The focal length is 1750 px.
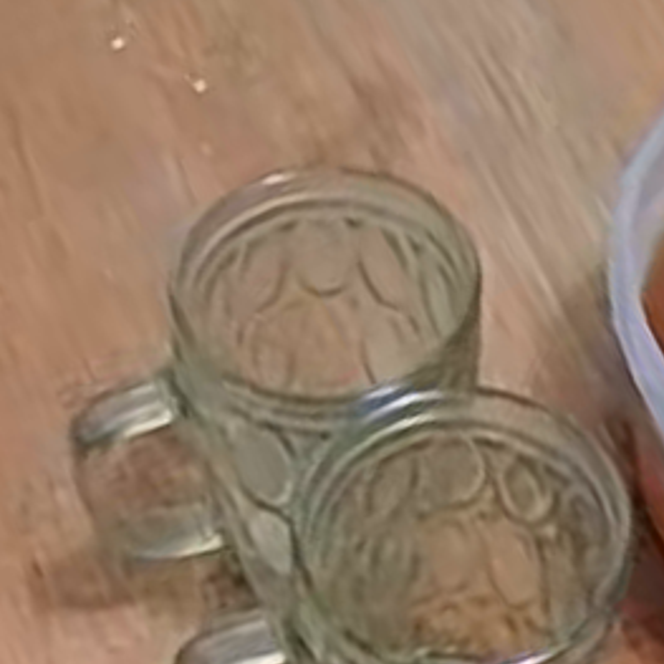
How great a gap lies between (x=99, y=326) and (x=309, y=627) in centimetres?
22.1

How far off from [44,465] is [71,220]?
10.3 centimetres

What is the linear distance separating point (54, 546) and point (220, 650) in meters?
0.139

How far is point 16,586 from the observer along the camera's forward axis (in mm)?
531

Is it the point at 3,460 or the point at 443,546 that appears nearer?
the point at 443,546

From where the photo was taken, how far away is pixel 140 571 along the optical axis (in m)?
0.527

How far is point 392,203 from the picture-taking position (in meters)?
0.462

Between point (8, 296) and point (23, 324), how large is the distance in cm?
1.0

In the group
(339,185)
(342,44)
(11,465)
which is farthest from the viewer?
(342,44)

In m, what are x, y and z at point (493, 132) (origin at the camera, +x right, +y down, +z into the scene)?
(0.060, -0.074, 0.649)

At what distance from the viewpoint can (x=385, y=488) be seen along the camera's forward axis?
0.441 m

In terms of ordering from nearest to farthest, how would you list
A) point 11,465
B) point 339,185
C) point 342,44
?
point 339,185
point 11,465
point 342,44

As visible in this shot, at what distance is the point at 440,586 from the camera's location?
48.5 cm

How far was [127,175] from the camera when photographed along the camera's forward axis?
2.101 ft

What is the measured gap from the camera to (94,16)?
678 mm

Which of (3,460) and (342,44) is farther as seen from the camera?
(342,44)

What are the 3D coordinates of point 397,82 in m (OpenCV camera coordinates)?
(0.025, -0.094, 0.661)

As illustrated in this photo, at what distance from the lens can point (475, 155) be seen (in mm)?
640

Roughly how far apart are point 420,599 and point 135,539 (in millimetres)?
84

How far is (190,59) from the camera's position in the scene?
2.178 ft

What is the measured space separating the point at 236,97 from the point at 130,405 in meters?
0.232

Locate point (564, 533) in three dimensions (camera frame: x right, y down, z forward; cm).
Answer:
(6.0, 5.2, 44.7)
